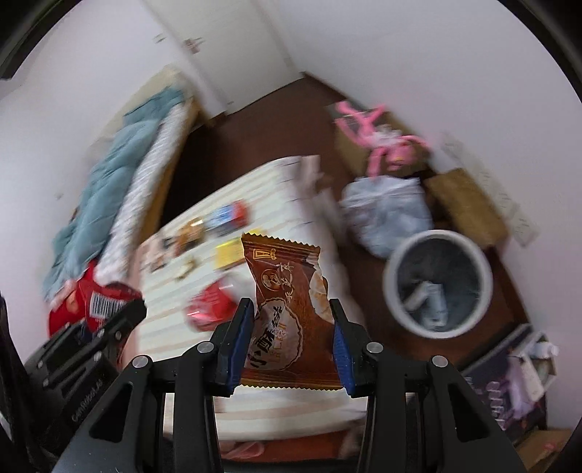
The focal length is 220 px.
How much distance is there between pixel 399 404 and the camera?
1.91 inches

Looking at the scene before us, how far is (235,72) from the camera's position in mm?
1682

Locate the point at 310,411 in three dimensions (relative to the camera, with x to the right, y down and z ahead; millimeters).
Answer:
(29, 221, 244)

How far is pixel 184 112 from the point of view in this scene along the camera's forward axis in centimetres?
143.1

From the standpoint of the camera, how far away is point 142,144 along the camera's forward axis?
1.07 metres

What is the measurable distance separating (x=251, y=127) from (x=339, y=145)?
105.2 cm

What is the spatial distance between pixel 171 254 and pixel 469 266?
2.440 ft

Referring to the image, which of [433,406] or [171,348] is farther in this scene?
[171,348]

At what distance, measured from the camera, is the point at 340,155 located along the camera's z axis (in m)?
1.10

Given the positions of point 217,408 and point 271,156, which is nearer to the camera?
point 217,408

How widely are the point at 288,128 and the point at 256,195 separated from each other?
119.8 centimetres

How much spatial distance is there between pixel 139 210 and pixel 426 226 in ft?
3.50

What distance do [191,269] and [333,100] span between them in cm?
161.7

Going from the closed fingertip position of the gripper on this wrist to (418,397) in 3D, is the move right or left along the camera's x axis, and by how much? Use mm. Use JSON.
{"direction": "right", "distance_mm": 47}

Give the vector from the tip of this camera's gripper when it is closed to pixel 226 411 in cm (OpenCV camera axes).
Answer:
(-10.4, 22.8, 15.4)

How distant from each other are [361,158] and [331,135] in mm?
530

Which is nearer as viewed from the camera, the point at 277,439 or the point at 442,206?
the point at 277,439

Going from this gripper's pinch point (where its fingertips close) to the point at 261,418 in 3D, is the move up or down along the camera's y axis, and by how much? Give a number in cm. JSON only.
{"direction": "down", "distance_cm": 21.5}

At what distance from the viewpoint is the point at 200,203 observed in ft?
1.89

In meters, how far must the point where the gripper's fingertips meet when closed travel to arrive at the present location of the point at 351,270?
0.69

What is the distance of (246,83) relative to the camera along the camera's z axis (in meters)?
1.82

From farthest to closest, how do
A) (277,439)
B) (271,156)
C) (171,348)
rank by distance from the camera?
(271,156)
(171,348)
(277,439)

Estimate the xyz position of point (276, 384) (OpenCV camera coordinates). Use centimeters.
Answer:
(-0.6, 6.8, 9.7)

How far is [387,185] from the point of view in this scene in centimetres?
69.0

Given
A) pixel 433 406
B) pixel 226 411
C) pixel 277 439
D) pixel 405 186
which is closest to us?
pixel 433 406

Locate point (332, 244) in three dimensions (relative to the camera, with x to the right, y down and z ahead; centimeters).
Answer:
(9.6, -0.8, 49.8)

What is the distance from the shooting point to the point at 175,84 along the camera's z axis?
4.948ft
